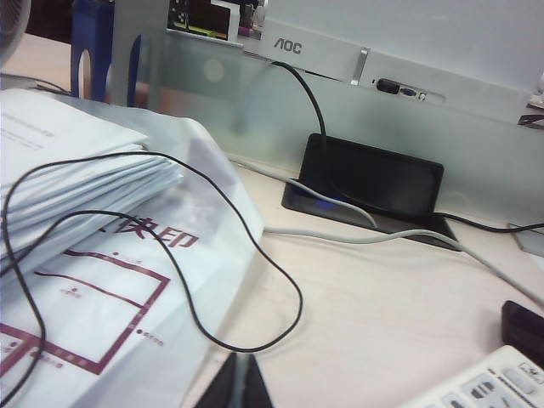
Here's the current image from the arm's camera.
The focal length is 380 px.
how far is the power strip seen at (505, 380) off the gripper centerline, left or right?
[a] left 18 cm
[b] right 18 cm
[b]
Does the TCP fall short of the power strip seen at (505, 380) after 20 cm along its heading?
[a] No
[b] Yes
[a]
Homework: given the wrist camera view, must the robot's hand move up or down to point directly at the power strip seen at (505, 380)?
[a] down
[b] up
[a]
